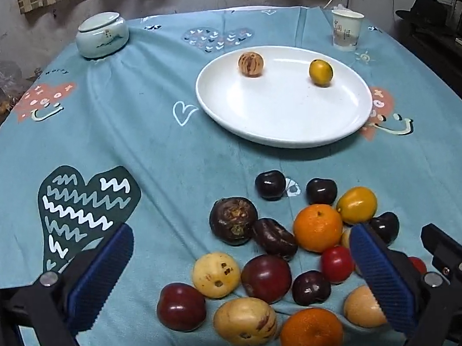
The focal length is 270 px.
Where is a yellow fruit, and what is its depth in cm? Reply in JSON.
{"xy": [321, 72], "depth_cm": 39.5}
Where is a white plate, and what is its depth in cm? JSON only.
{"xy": [283, 128], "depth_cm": 34.3}
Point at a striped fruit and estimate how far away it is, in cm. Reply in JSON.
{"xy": [250, 64], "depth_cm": 41.5}
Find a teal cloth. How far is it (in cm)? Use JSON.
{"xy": [136, 141], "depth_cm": 33.6}
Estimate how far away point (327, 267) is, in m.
0.197
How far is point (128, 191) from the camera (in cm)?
28.0
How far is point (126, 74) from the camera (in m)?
0.466
